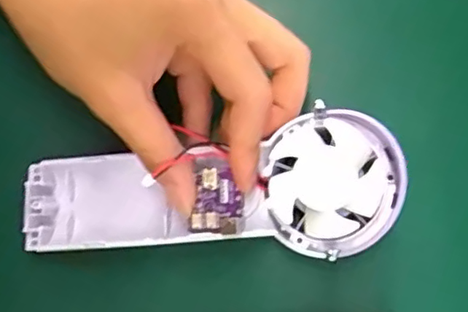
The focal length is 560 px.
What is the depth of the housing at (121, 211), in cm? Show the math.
Endpoints: (24, 184), (408, 184)
Physical size ~ 17.5 cm
Size in pixels = 408 - 24 = 384 px
Distance from the camera = focal length * physical size / size in pixels = 560 * 17.5 / 384 = 25.5 cm
